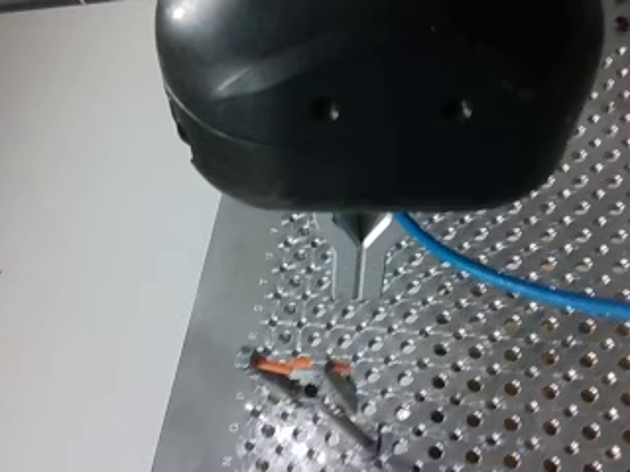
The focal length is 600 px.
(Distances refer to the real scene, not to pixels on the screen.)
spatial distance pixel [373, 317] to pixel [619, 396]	144 millimeters
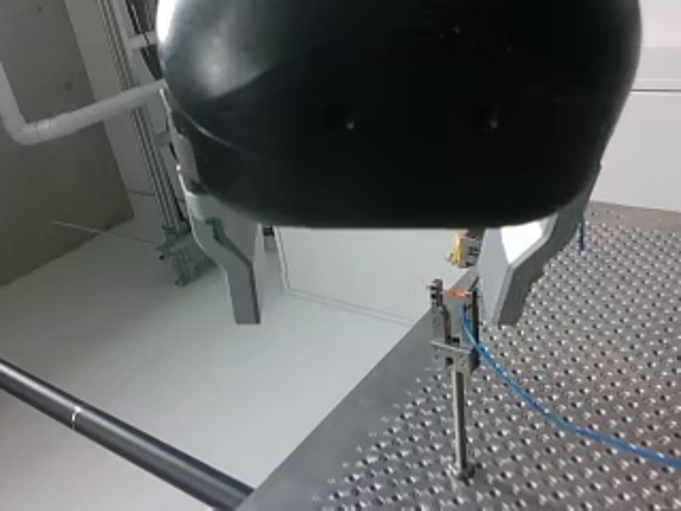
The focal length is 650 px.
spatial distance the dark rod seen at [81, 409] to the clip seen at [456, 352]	428 millimeters
